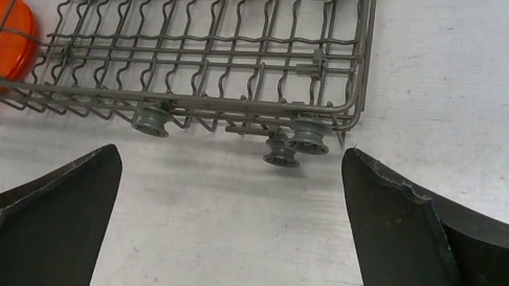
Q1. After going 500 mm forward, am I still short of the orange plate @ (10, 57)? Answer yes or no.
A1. no

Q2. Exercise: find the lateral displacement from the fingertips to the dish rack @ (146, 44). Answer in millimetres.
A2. Maybe 105 mm left.

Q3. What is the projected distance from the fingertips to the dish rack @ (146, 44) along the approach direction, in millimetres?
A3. It's 255 mm.

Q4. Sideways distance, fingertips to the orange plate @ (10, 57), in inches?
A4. Probably 10.6 in left.

